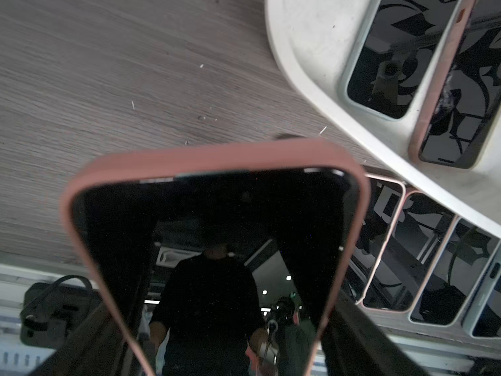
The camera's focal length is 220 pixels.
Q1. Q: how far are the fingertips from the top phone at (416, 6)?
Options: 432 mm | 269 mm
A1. 269 mm

